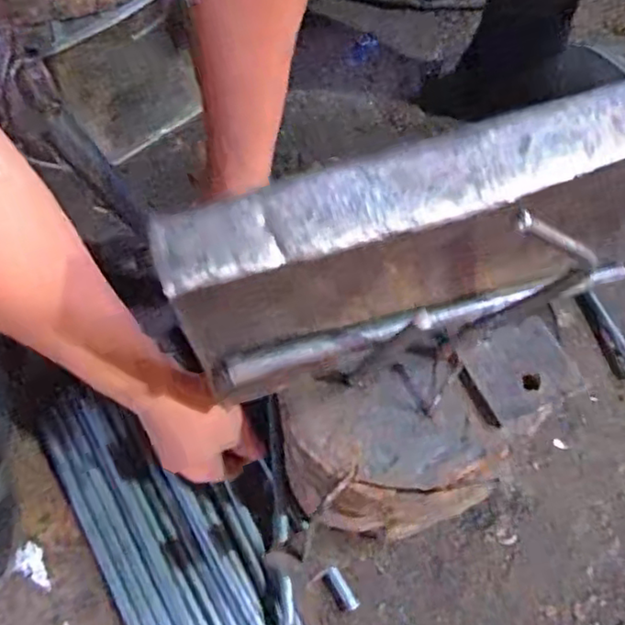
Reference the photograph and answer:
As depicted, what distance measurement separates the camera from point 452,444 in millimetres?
406

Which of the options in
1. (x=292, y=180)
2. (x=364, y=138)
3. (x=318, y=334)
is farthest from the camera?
(x=364, y=138)

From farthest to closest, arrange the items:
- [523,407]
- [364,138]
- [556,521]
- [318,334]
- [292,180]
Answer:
[364,138] → [556,521] → [523,407] → [318,334] → [292,180]

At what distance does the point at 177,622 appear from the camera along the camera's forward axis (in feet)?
1.782

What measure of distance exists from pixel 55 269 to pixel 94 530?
33.4cm

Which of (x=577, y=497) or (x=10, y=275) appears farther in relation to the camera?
(x=577, y=497)

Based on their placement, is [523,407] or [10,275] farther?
[523,407]

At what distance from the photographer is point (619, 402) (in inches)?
23.76

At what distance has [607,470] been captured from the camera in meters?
0.588

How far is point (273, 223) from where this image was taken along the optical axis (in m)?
0.275

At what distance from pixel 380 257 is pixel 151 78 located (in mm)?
468

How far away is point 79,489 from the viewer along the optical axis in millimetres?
581

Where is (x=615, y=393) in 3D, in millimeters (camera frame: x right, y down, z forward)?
(289, 77, 605)

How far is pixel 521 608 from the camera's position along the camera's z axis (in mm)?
554

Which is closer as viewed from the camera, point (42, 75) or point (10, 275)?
point (10, 275)

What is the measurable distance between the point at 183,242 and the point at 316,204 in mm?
61

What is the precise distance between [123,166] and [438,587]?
539mm

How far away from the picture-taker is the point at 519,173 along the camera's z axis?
0.945 ft

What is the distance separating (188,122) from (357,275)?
49.6 centimetres

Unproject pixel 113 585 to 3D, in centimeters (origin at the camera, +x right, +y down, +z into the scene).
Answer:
(-17.6, 24.1, 55.8)

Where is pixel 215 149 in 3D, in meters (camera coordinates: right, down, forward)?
(-0.062, -0.104, 0.399)

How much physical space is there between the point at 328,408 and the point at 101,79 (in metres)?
0.416

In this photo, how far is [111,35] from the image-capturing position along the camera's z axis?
59.0 cm
